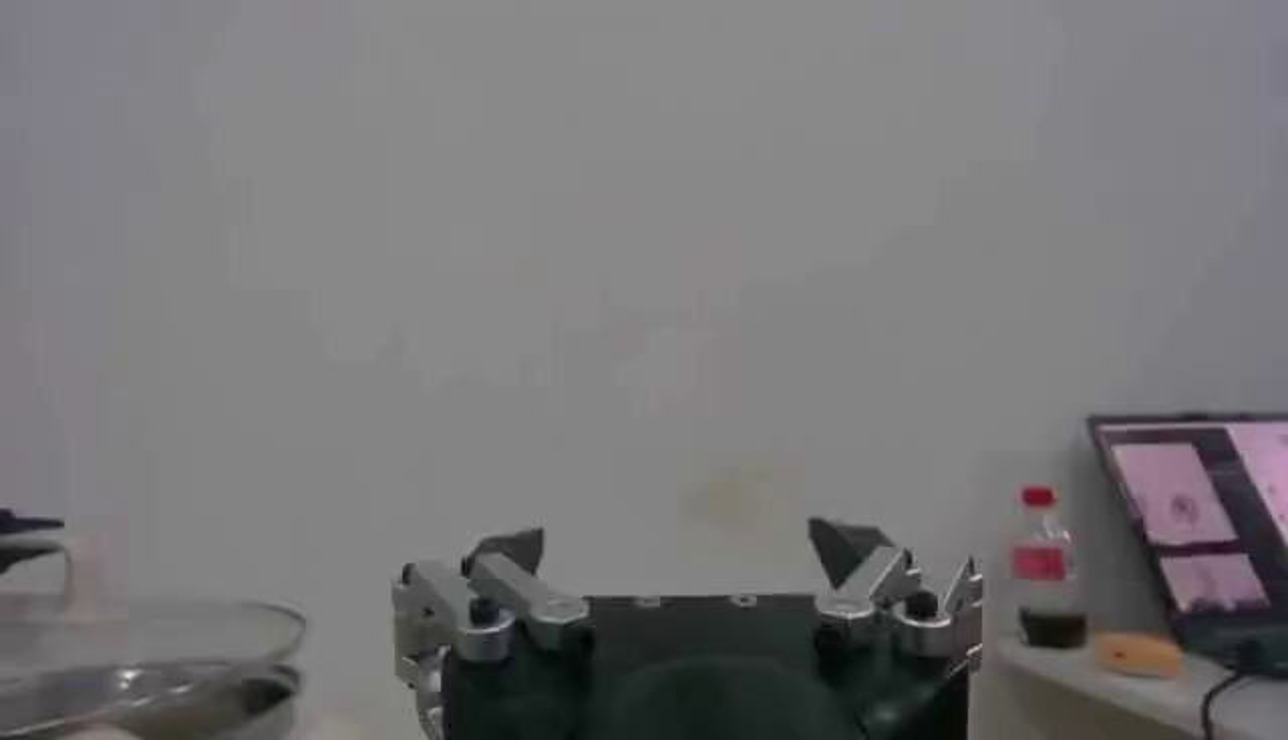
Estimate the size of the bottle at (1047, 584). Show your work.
True span ≈ 16.8 cm
Opposite edges: (1035, 488), (1056, 646)
Span in pixels = √((1056 − 1035)² + (646 − 488)²) = 159 px
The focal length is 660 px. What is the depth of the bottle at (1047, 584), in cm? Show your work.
Distance from the camera = focal length × true span ÷ span in pixels = 660 × 16.8 ÷ 159 = 69.7 cm
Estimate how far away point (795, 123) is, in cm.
79.5
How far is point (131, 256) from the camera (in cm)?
64.5
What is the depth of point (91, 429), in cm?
62.6
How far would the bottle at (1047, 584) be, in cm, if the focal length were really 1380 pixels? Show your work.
Distance from the camera = focal length × true span ÷ span in pixels = 1380 × 16.8 ÷ 159 = 145.8 cm
